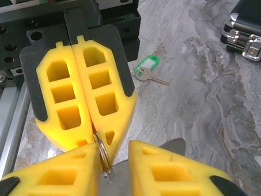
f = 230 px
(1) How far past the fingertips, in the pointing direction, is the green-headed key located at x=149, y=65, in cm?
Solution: 26.3 cm.
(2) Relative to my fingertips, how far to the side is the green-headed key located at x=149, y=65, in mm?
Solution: Right: 59 mm.
